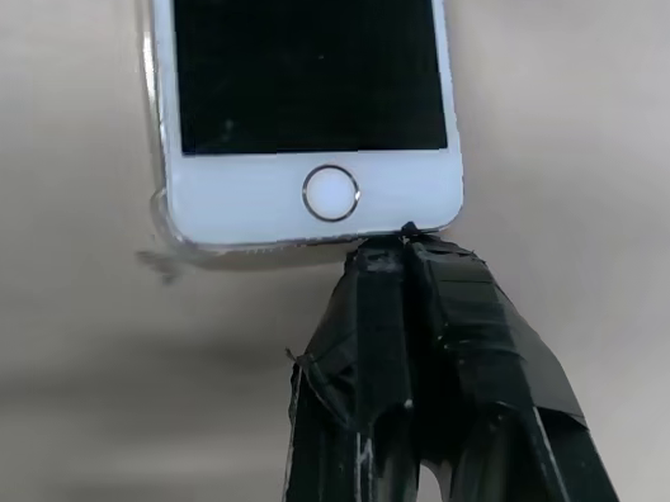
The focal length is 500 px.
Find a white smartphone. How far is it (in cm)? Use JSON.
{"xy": [300, 43], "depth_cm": 9.1}
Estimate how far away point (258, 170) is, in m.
0.090
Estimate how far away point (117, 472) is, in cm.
8.7
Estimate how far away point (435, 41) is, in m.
0.107
